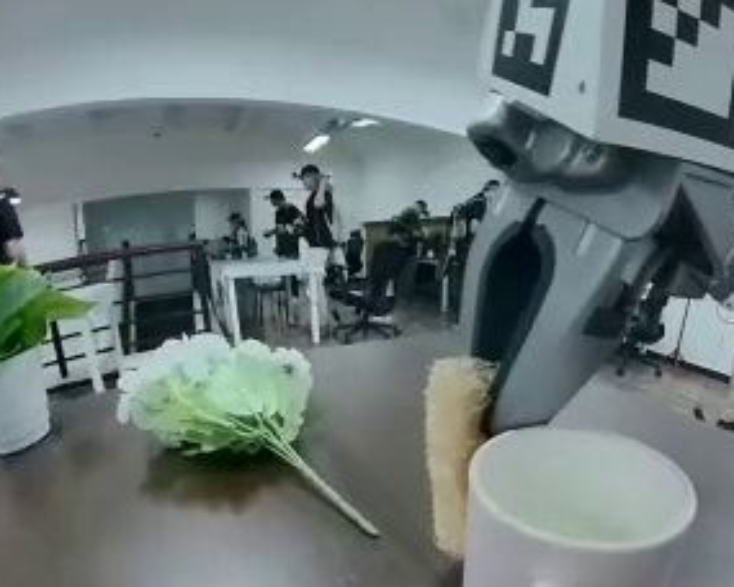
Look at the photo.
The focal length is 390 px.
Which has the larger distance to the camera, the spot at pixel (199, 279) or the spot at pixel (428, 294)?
The spot at pixel (428, 294)
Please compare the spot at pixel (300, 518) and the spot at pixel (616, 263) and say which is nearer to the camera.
The spot at pixel (616, 263)
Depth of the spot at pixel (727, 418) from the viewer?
1696 mm
